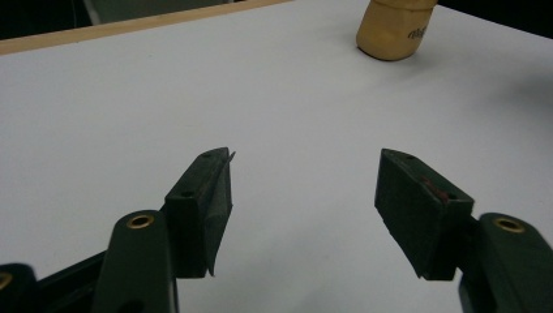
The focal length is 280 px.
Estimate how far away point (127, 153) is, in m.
0.210
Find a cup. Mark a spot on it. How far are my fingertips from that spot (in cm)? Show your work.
Where the fingertips would meet: at (300, 175), depth: about 11.4 cm
Cup: at (394, 30), depth: about 32.3 cm
Ahead = object depth - fingertip depth = 32.3 - 11.4 = 20.9 cm
Right of the fingertips: about 12.5 cm
Down from the fingertips: about -15.2 cm
Distance = sqrt(ahead^2 + right^2 + down^2) = sqrt(20.9^2 + 12.5^2 + (-15.2)^2) = 28.7 cm
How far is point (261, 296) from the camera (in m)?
0.146
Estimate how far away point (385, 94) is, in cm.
29.7
